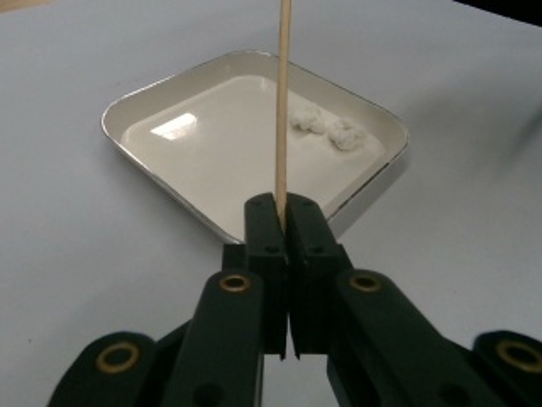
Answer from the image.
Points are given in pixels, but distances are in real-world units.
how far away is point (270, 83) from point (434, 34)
8.7 inches
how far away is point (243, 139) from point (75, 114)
4.5 inches
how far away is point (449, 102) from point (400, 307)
11.2 inches
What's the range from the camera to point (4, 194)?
7.2 inches
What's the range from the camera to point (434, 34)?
15.6 inches
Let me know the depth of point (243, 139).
9.3 inches
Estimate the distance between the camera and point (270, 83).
11.2 inches
